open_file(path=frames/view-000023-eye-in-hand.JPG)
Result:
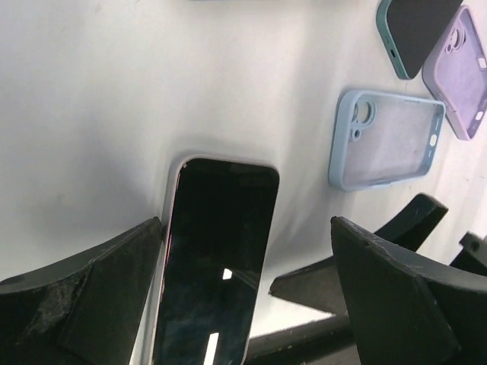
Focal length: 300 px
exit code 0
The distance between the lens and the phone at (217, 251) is one hundred sixty-seven millimetres.
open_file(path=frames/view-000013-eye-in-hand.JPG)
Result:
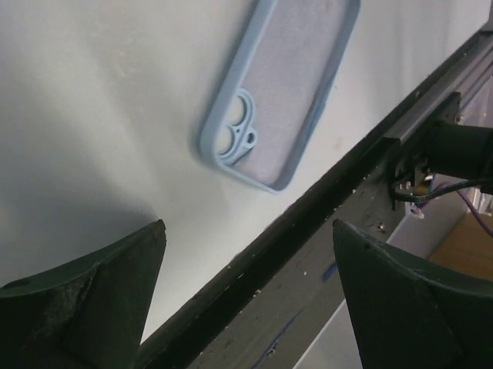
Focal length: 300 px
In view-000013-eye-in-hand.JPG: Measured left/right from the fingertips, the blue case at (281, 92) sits twenty-three millimetres right.
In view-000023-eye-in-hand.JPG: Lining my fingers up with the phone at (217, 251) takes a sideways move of fourteen millimetres left.
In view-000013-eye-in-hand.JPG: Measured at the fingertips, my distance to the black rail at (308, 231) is one hundred seventeen millimetres.
